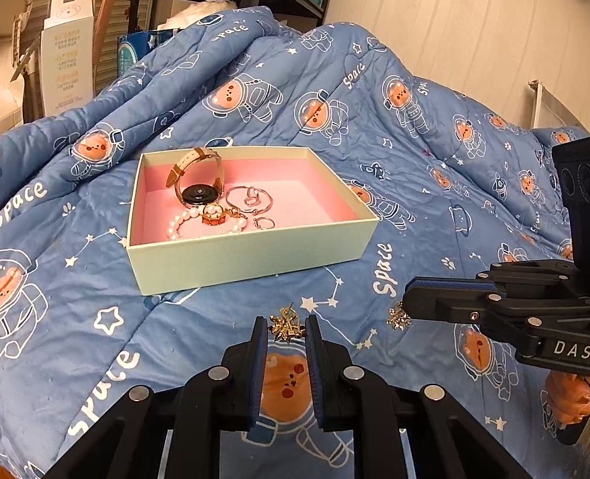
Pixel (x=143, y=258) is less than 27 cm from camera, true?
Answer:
Yep
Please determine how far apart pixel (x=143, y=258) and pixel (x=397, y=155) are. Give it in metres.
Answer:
0.458
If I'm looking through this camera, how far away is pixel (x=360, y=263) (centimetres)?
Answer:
24.5
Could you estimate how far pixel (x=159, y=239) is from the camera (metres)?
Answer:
0.212
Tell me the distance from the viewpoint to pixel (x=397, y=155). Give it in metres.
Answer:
0.457
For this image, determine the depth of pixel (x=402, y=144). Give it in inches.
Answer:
18.9
